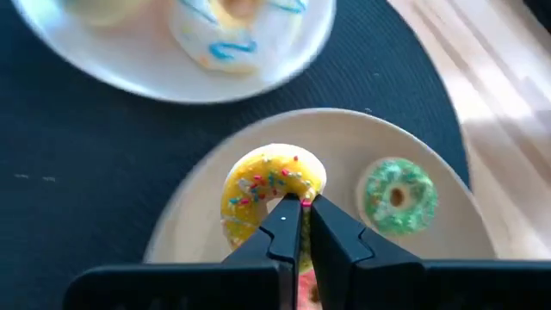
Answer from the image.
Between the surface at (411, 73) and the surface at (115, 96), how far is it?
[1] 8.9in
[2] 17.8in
1
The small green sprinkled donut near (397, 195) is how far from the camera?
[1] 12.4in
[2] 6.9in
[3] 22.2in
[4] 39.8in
2
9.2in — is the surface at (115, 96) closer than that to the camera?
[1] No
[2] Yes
2
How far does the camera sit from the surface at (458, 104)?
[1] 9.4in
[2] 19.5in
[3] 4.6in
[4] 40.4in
1
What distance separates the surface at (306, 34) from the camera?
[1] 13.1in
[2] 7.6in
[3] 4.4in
2
